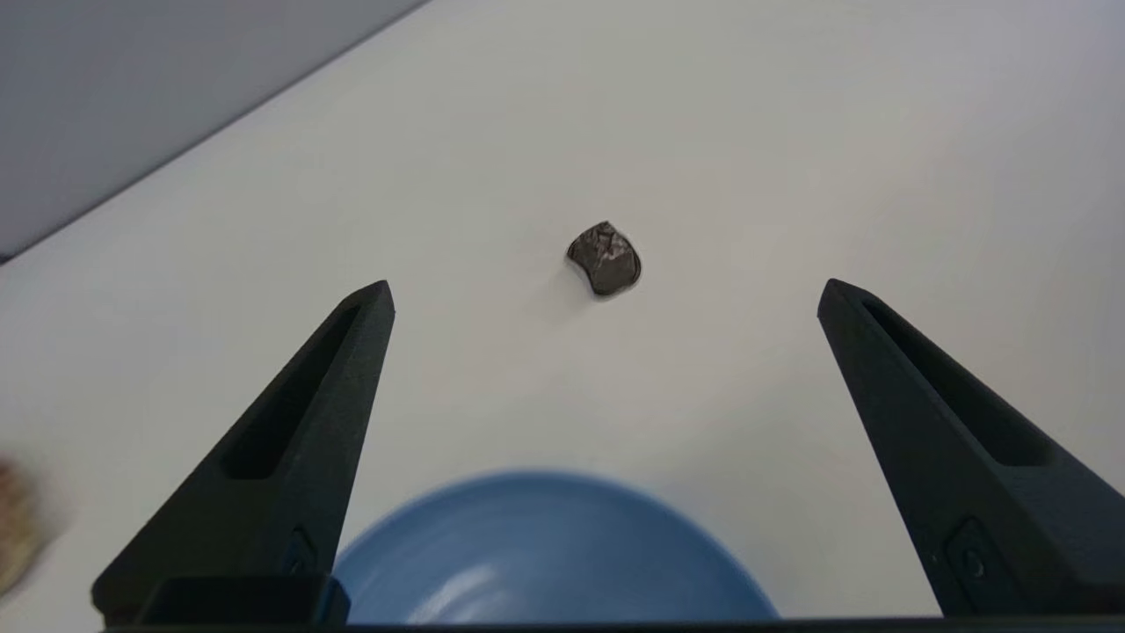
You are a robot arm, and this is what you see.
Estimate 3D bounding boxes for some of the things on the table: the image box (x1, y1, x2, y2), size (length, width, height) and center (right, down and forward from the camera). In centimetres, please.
small dark stone: [567, 222, 641, 296]; [2.7, 2.5, 2.7]; [2.0, -2.4, 26.3] cm

